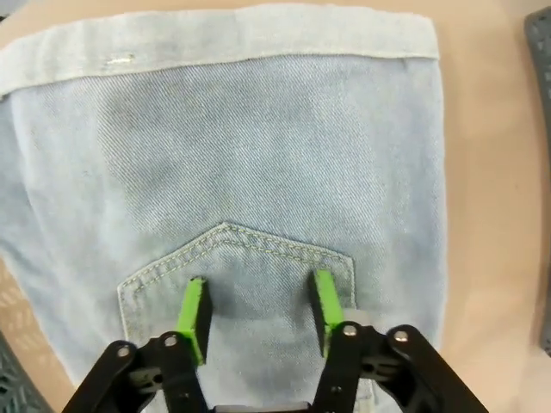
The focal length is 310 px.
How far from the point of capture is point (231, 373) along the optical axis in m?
0.150

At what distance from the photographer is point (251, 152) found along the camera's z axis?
0.131 m

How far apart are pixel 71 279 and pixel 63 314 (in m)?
0.026

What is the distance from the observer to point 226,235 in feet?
0.456

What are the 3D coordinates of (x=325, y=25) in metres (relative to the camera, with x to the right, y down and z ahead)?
(0.020, -0.077, 0.110)

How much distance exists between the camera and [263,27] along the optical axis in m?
0.110

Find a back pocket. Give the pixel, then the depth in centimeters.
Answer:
[233, 275], 14.2 centimeters

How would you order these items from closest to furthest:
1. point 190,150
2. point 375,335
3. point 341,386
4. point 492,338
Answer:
point 341,386
point 375,335
point 190,150
point 492,338

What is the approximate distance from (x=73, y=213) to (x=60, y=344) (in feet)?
0.274

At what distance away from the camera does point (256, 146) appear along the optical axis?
0.427ft

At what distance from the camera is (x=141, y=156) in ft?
0.395

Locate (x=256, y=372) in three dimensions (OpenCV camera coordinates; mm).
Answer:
(-10, 84, 151)

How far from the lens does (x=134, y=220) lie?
13.1 cm

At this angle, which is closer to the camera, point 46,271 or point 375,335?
point 375,335

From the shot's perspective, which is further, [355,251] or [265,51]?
[355,251]

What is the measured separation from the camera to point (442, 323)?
167mm

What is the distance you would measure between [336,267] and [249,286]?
4.2 cm

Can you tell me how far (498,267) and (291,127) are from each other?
0.161 meters
